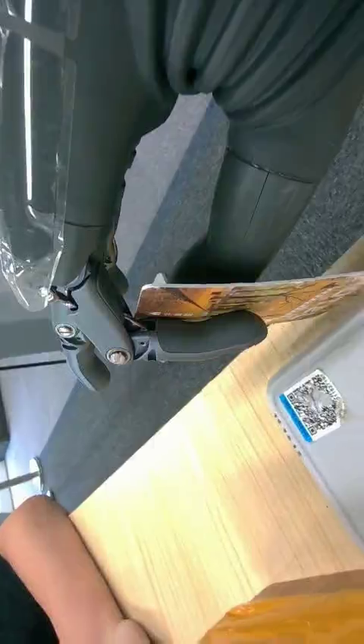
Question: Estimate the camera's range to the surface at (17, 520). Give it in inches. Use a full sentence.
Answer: By my estimate, the surface at (17, 520) is 18.4 inches from the camera.

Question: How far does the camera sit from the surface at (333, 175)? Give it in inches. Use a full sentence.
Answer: The image puts the surface at (333, 175) at a depth of 35.5 inches.

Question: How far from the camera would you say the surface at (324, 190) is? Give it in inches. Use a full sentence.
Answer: The estimated depth of the surface at (324, 190) from the camera is 36.3 inches.

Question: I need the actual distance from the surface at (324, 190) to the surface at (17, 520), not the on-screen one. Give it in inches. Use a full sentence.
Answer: A straight line from the surface at (324, 190) to the surface at (17, 520) would be 40.4 inches long.

